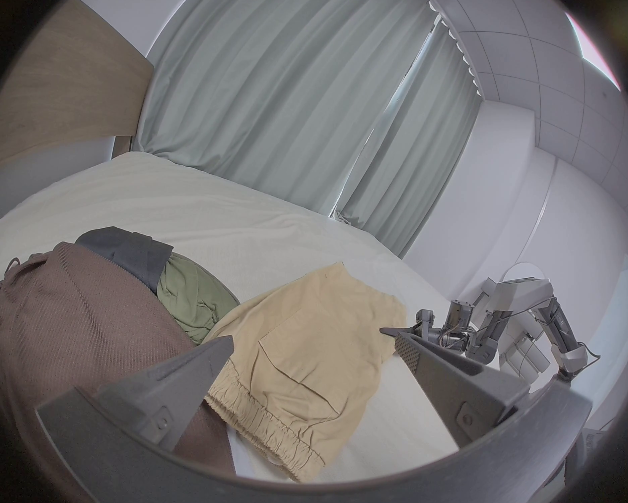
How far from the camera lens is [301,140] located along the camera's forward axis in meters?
1.00

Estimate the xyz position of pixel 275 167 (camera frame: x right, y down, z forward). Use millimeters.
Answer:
(-245, -542, 1039)

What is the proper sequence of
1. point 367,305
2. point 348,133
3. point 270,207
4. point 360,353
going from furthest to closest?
point 348,133 > point 270,207 > point 367,305 > point 360,353

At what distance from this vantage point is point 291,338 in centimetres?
22.9

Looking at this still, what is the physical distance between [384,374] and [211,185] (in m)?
0.88

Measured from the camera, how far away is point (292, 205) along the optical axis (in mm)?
1124

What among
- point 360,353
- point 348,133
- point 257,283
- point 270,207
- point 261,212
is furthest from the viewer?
point 348,133

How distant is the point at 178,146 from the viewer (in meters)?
0.70

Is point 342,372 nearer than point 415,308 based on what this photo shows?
Yes

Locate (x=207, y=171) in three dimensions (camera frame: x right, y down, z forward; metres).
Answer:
(-0.617, -0.465, 0.850)

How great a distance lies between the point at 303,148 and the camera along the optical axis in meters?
1.03

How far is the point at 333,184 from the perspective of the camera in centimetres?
127.2

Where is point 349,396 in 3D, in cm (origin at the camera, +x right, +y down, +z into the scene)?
(4.8, 19.5, 18.9)

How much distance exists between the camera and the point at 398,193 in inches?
62.45

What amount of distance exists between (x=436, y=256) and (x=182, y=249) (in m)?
2.35

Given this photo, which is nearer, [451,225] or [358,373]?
[358,373]

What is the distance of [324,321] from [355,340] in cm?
6.6

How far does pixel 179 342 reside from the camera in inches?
5.32

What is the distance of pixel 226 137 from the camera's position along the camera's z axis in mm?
792

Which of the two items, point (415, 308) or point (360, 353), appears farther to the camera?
point (415, 308)

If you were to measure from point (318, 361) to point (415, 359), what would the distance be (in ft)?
0.58

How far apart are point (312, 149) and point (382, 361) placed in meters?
1.18

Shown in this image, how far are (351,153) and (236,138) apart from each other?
2.626 ft
